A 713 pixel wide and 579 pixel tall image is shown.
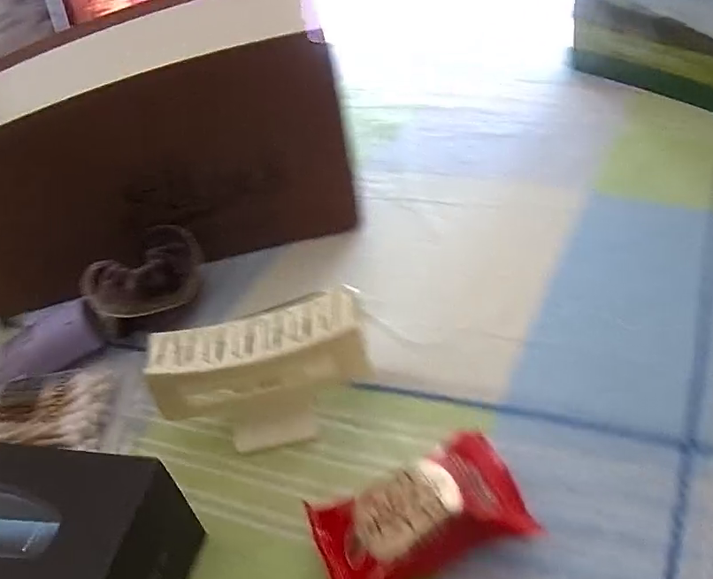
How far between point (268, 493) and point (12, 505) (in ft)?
0.319

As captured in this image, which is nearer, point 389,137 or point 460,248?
point 460,248

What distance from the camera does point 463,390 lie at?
0.262 meters

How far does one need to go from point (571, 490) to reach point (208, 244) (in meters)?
0.239

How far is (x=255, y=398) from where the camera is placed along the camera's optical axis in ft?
0.833

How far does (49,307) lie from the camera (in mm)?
378

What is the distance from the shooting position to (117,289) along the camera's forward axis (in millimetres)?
312

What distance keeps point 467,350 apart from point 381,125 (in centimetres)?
24.9

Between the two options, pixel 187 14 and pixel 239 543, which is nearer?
pixel 239 543

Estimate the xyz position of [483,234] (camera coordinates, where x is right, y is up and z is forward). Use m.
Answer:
(0.066, 0.030, 0.347)

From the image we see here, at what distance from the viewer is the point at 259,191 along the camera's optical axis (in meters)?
0.350

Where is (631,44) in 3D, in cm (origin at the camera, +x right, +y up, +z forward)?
(20.4, 20.4, 46.8)

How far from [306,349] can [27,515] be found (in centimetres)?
11.6

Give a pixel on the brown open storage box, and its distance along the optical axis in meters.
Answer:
(101, 199), 0.339 meters

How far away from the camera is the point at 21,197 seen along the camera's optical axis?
1.083 feet

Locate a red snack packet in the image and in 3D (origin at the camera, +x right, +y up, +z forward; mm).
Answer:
(424,526), at (19, -70, 187)

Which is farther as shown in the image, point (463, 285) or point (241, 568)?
point (463, 285)

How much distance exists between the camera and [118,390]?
1.003 feet

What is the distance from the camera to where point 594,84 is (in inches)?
19.66
